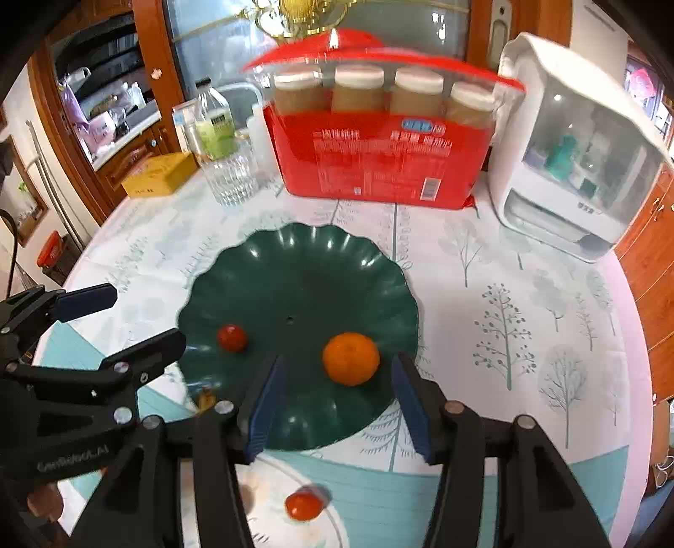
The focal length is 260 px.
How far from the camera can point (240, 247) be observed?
0.946 feet

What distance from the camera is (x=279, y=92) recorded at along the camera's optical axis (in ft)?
0.721

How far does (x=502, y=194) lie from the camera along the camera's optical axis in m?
0.290

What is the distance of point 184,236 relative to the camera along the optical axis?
342 millimetres

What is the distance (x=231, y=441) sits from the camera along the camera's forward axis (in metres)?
0.061

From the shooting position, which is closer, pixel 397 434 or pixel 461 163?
pixel 397 434

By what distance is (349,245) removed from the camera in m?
0.285

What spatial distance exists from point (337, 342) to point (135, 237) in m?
0.423

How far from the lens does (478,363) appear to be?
226 mm

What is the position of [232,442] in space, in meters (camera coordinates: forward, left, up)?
(0.061, 0.031, -0.045)

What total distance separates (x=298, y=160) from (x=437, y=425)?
32.7 cm

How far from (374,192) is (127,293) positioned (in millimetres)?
396

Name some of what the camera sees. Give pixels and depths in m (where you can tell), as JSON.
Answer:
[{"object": "dark green scalloped plate", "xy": [303, 261], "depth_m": 0.291}, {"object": "small red tomato", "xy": [232, 338], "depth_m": 0.224}, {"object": "white lidded organizer", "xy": [581, 160]}]

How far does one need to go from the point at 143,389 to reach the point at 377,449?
0.260 m

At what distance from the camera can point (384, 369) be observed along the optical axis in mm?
213

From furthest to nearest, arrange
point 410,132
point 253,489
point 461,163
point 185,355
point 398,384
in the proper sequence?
1. point 461,163
2. point 410,132
3. point 185,355
4. point 253,489
5. point 398,384

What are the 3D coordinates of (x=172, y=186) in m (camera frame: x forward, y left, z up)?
(0.409, 0.333, 0.208)

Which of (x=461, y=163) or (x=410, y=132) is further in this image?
(x=461, y=163)
